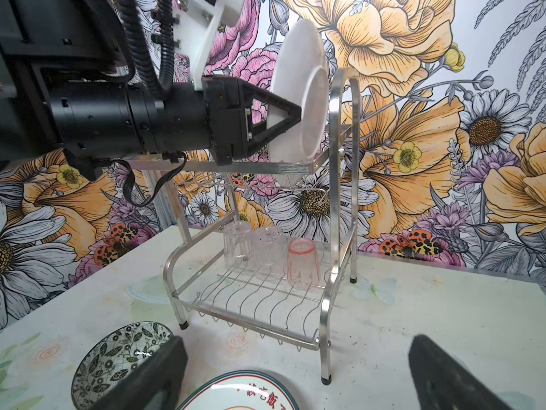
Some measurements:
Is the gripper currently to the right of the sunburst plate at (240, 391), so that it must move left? yes
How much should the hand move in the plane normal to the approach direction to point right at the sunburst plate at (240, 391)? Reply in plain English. It's 3 in left and 11 in down.
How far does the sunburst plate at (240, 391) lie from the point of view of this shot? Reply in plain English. Depth: 14 in.
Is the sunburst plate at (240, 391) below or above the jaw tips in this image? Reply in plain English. The sunburst plate at (240, 391) appears below the jaw tips in the image.
